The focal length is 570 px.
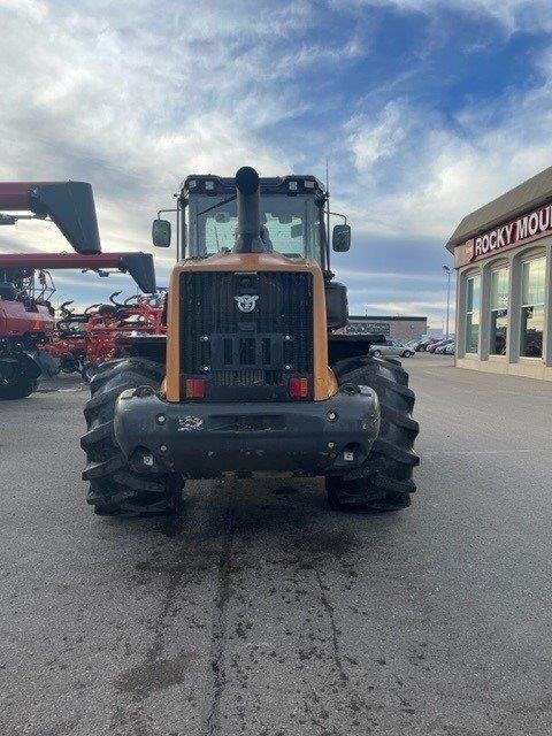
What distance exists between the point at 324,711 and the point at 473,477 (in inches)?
158

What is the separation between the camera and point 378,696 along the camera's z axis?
93.7 inches

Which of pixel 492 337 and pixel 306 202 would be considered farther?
pixel 492 337

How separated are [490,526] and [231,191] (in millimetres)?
3717

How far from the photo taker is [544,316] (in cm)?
1791

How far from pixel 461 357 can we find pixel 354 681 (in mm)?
24427

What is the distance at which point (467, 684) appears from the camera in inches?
96.8

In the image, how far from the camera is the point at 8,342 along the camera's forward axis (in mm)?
12000

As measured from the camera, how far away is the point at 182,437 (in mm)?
3473

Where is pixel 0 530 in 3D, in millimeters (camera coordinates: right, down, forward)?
(-2065, 1220, 4289)

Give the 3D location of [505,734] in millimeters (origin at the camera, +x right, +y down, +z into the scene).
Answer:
(869, 1387, 2166)

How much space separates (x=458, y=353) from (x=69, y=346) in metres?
17.4

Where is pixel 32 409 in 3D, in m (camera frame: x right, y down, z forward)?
(-4.47, 0.77, 10.52)

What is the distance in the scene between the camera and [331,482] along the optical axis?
4.46 m

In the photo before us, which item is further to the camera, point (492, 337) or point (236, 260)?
point (492, 337)

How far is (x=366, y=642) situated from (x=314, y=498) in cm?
220

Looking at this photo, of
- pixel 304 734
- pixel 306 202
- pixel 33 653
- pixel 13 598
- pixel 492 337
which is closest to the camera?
pixel 304 734

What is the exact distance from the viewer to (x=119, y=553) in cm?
384

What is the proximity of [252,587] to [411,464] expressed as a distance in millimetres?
1520

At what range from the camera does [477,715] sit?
2.27 m

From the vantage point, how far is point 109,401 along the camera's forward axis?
4.16 metres

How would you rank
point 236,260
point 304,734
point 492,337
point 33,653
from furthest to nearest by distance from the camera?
1. point 492,337
2. point 236,260
3. point 33,653
4. point 304,734

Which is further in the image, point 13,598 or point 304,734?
point 13,598
